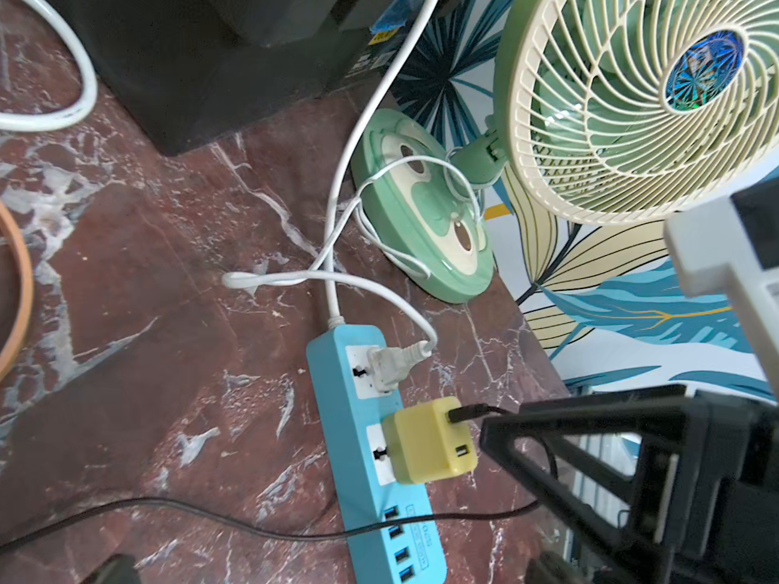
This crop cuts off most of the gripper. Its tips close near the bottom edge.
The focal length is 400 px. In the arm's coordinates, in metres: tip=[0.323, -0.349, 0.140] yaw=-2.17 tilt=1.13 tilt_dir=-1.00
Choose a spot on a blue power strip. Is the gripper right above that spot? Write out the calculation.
Blue power strip: at (399, 557)
Spot straight below the gripper: (155, 575)
Offset right in the image ≈ 0.130 m
Offset up in the image ≈ 0.009 m
Image right, in the arm's axes = (cos(yaw), sin(yaw)) = (cos(-2.17), sin(-2.17)) = (-0.564, -0.826)
Image up, in the arm's axes = (-sin(yaw), cos(yaw)) = (0.826, -0.564)
Move = offset right * image right + offset up * image up = 0.130 * (-0.564, -0.826) + 0.009 * (0.826, -0.564) = (-0.066, -0.112) m
Target = tip + move = (0.323, -0.349) + (-0.066, -0.112) = (0.257, -0.461) m
Distance to move = sqrt((-0.066)^2 + (-0.112)^2) = 0.130 m
Lined up (within 0.02 m)? 0.130 >= 0.02, so no
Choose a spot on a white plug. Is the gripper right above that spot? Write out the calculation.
White plug: at (391, 362)
Spot straight below the gripper: (155, 575)
Offset right in the image ≈ 0.111 m
Offset up in the image ≈ 0.113 m
Image right, in the arm's axes = (cos(yaw), sin(yaw)) = (cos(-2.17), sin(-2.17)) = (-0.564, -0.826)
Image up, in the arm's axes = (-sin(yaw), cos(yaw)) = (0.826, -0.564)
Move = offset right * image right + offset up * image up = 0.111 * (-0.564, -0.826) + 0.113 * (0.826, -0.564) = (0.031, -0.155) m
Target = tip + move = (0.323, -0.349) + (0.031, -0.155) = (0.354, -0.504) m
Distance to move = sqrt(0.031^2 + (-0.155)^2) = 0.158 m
Lined up (within 0.02 m)? 0.158 >= 0.02, so no
